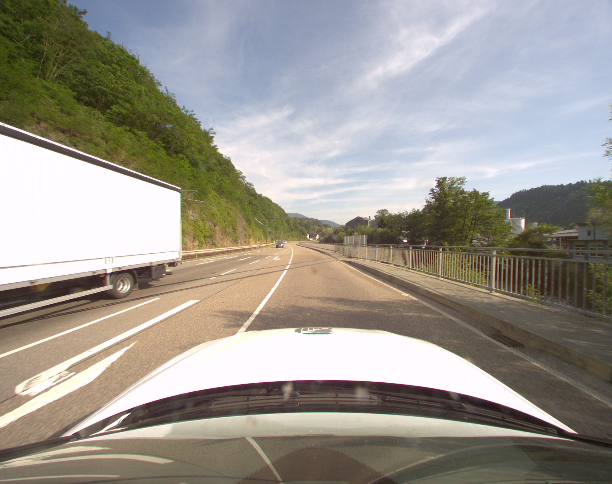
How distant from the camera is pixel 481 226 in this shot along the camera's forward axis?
43.3 metres

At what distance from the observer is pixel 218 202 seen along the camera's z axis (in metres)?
49.2

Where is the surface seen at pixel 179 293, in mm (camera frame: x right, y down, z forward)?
(-4048, 1627, 7102)

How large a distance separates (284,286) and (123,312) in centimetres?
438

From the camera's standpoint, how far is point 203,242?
3660cm

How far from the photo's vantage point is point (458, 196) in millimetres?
48026

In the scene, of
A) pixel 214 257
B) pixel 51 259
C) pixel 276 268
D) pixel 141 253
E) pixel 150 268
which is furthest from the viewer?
pixel 214 257

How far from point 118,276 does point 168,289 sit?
142cm

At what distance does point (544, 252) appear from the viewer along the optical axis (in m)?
4.62

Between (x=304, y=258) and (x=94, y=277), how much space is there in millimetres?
16123

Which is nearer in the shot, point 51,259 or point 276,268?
point 51,259

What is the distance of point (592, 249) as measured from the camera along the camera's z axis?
3846 millimetres

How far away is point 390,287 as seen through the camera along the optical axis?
25.2 ft

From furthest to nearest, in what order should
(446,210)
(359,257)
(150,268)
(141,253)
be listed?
(446,210)
(359,257)
(150,268)
(141,253)

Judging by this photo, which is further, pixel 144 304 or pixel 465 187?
pixel 465 187

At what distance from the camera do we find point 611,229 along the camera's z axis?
146 inches

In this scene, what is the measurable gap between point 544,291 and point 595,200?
1.84m

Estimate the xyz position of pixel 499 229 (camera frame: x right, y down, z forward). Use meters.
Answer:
(35.28, -1.97, 42.68)

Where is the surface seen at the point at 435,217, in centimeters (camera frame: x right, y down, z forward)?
(3034, -555, 5545)

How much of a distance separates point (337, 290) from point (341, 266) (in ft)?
22.3

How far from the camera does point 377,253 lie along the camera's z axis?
49.5 ft

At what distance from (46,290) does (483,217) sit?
55.0m

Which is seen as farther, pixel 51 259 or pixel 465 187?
pixel 465 187
